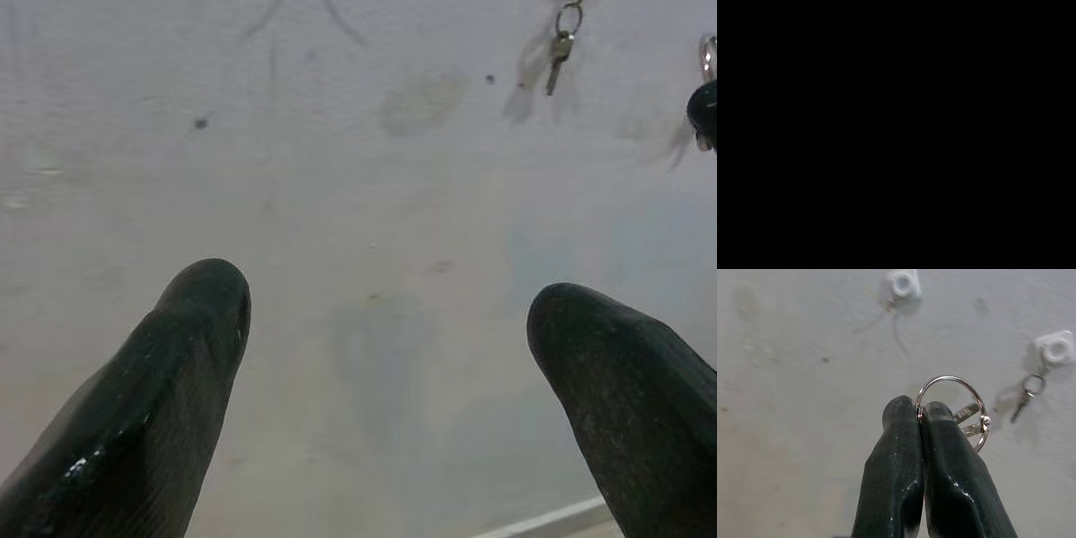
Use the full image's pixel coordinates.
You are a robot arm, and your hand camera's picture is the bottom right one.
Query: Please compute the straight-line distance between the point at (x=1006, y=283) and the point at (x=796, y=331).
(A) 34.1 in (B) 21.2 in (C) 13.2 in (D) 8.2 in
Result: (C) 13.2 in
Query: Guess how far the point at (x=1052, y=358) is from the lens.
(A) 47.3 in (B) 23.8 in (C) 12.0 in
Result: (C) 12.0 in
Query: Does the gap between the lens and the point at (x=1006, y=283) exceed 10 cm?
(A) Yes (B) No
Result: (A) Yes
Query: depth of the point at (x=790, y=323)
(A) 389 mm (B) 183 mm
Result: (A) 389 mm
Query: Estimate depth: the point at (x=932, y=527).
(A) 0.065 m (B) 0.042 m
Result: (A) 0.065 m
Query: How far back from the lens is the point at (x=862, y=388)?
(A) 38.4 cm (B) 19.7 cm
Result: (A) 38.4 cm
